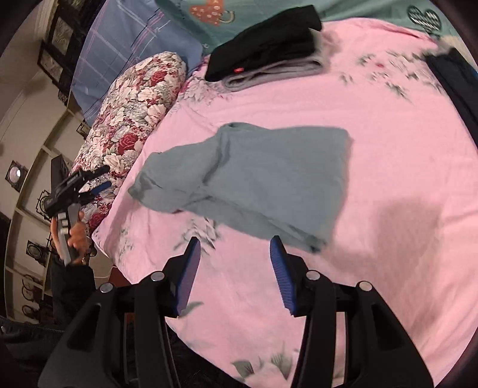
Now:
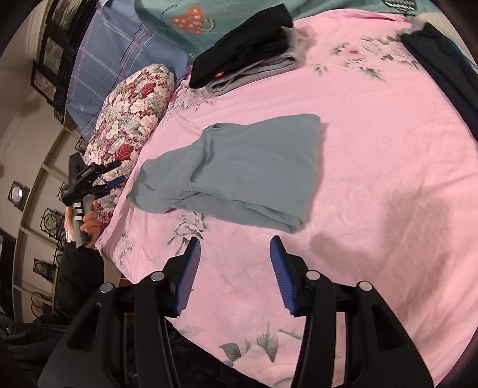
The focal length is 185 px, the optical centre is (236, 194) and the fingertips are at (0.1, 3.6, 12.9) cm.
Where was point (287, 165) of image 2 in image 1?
[312, 180]
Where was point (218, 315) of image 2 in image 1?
[230, 331]
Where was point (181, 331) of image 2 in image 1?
[188, 343]
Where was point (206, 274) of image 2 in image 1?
[218, 288]
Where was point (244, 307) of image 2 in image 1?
[259, 326]
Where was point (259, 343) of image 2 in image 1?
[273, 362]
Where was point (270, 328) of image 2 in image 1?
[285, 347]
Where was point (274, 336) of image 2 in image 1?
[289, 355]
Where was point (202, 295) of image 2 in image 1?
[213, 309]
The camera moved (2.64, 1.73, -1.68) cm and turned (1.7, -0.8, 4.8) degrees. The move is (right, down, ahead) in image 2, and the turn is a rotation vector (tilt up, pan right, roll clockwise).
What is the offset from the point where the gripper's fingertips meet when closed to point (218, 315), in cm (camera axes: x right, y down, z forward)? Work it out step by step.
Match in image 1: (230, 331)
Lens distortion: too large to triangulate
Depth ≈ 16.0 cm
Right of the camera ≈ -1.8 cm
Down from the camera ≈ 12.4 cm
From the fingertips = (right, down, depth) - fingertips = (-1.8, 12.4, 16.0) - (0.1, 3.6, 12.9) = (-1.9, 8.8, 3.1) cm
Would closing now pinch that exact spot? no
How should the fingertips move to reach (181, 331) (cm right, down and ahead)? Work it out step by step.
Match in image 1: (188, 343)
Lens distortion: too large to triangulate
Depth ≈ 16.4 cm
Right of the camera ≈ -6.4 cm
Down from the camera ≈ 15.9 cm
From the fingertips = (right, down, depth) - fingertips = (-6.4, 15.9, 16.4) - (0.1, 3.6, 12.9) = (-6.5, 12.3, 3.5) cm
Would closing now pinch that exact spot? no
